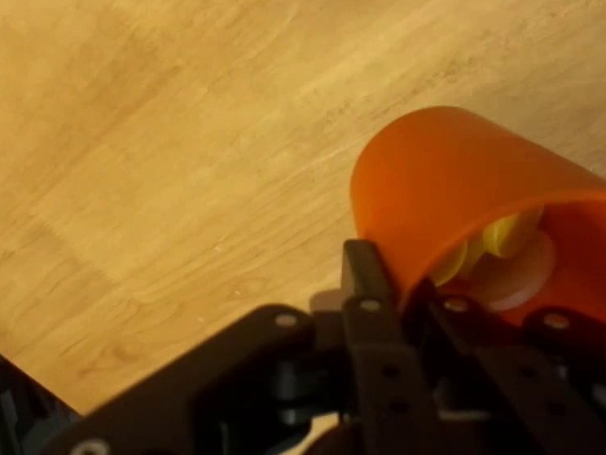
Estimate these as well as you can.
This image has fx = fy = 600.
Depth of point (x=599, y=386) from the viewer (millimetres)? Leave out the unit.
115
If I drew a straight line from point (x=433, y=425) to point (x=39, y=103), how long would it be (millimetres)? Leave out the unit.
301
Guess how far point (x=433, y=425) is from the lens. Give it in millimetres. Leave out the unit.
87
